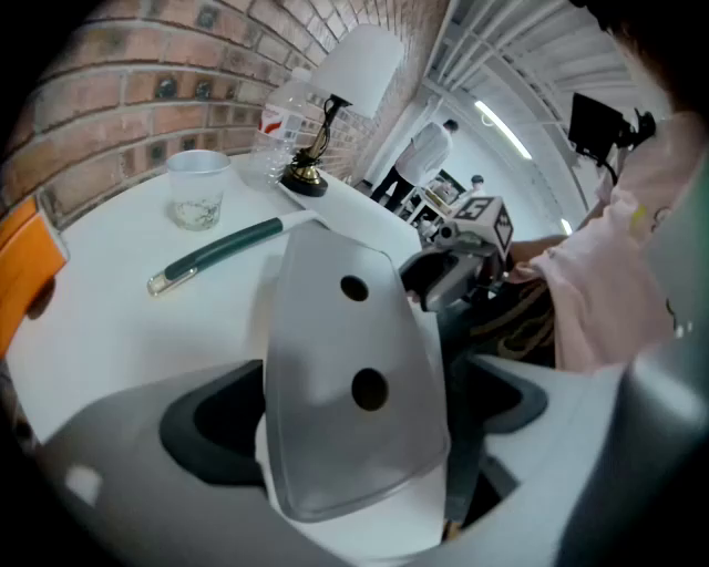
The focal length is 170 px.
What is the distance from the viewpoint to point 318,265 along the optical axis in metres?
0.127

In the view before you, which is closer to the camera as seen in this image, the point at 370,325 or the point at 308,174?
the point at 370,325

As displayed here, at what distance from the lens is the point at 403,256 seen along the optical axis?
382mm

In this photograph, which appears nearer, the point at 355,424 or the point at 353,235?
the point at 355,424

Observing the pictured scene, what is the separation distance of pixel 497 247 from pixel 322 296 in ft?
0.648

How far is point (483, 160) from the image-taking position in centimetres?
276.0

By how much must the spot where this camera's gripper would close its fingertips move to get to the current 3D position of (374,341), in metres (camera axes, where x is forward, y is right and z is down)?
(0.005, 0.003, -0.011)

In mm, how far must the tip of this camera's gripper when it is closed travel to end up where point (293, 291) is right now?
71

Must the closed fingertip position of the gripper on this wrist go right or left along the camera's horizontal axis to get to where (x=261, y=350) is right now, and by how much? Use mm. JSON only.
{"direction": "left", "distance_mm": 95}

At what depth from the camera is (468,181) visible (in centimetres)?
309.4

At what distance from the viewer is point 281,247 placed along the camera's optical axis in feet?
0.692

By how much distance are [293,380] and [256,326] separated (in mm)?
79

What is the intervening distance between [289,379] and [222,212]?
25.0cm

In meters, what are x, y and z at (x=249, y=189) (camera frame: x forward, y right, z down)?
(0.254, -0.204, -0.172)

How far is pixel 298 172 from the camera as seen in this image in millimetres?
327

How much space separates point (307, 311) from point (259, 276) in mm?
106

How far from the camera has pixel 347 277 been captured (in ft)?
0.439

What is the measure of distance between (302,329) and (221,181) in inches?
13.49

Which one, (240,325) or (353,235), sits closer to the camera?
(240,325)

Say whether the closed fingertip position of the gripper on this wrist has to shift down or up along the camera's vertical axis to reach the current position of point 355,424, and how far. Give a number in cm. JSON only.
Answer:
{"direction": "down", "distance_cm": 3.0}

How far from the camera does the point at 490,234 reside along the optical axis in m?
0.156

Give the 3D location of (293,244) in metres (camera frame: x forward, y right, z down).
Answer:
(0.127, -0.054, -0.031)

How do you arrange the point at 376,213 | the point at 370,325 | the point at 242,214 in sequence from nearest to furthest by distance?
1. the point at 370,325
2. the point at 242,214
3. the point at 376,213

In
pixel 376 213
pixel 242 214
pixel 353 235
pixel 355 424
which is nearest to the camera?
pixel 355 424

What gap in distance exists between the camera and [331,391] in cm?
9.2

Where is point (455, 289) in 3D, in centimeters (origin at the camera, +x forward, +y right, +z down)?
(16.1, 10.0, 0.8)

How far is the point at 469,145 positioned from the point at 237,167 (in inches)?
180.96
